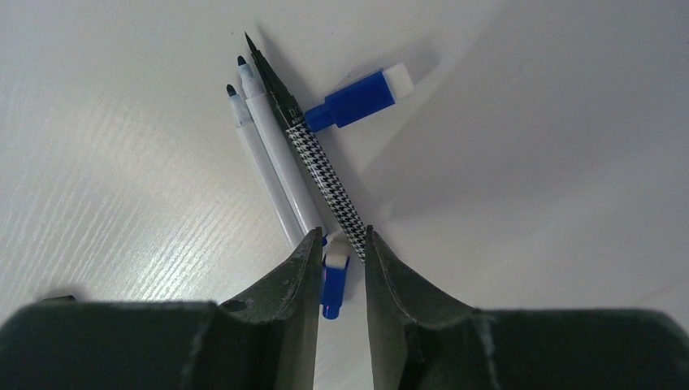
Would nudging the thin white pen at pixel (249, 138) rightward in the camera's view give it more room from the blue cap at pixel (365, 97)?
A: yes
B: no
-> B: no
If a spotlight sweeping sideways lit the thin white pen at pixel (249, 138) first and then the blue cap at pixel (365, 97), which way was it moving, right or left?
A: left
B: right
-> B: right
